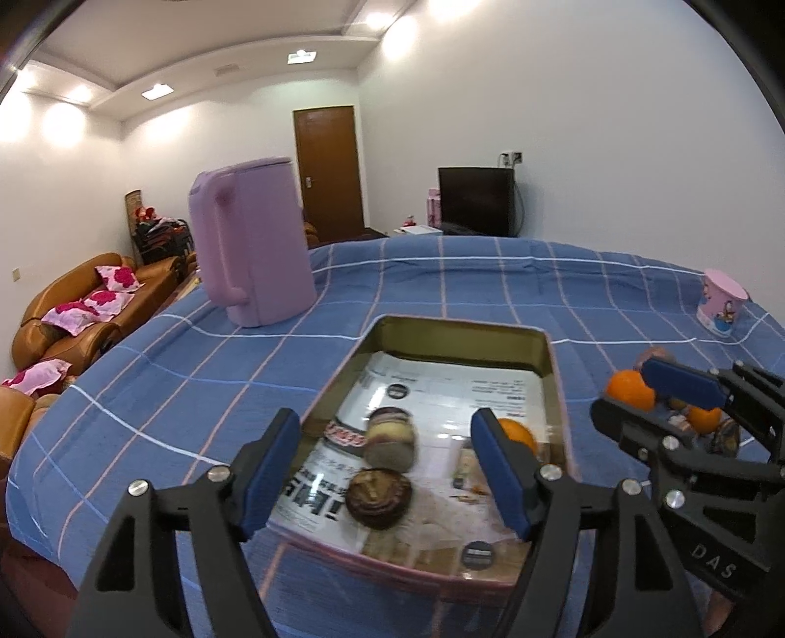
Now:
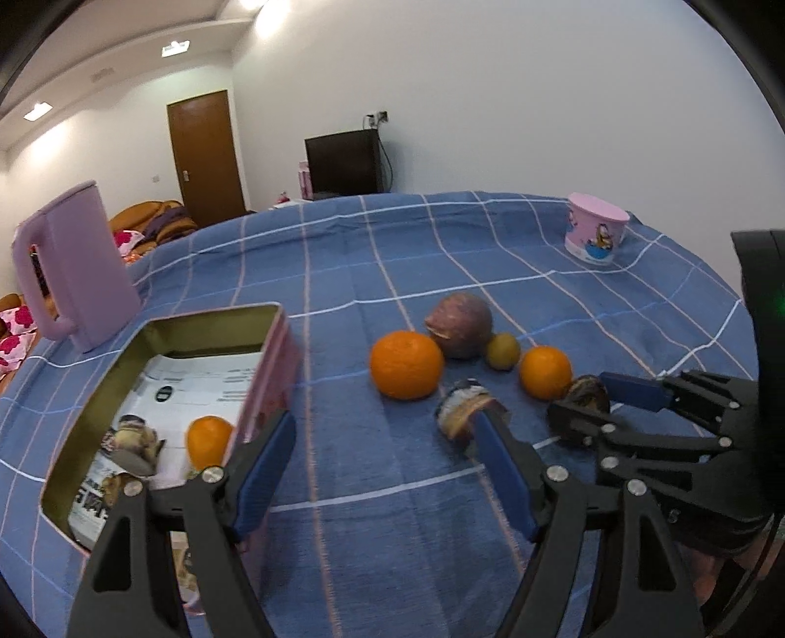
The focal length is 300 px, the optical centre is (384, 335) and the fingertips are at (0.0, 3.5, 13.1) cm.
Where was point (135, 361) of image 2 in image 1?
[366, 353]
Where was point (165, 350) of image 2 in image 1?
[389, 348]
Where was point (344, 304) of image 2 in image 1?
[557, 340]
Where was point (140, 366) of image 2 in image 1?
[367, 359]
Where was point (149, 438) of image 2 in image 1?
[414, 434]
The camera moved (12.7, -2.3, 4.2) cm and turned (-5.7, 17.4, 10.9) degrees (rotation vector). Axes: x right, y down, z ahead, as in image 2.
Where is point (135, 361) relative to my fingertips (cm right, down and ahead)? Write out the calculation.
Same point in image 1: (366, 353)
Lens distortion: too large to triangulate
Depth by eye ≈ 19.2 cm
Right of the camera ≈ -21.4 cm
Down from the camera ≈ 2.3 cm
From the fingertips = (right, down, depth) - fingertips = (-21.4, 2.3, 19.2) - (0.0, 3.5, 13.1) = (-21.4, -1.2, 6.1) cm
Would closing now pinch that exact spot? no
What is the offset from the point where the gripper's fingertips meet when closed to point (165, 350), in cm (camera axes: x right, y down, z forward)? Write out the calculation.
Same point in image 1: (389, 348)
Lens distortion: too large to triangulate
Depth by eye ≈ 22.9 cm
Right of the camera ≈ -20.7 cm
Down from the camera ≈ 1.4 cm
From the fingertips = (right, down, depth) - fingertips = (-20.7, 1.4, 22.9) - (0.0, 3.5, 13.1) = (-20.7, -2.1, 9.8) cm
Would closing now pinch that exact spot? no
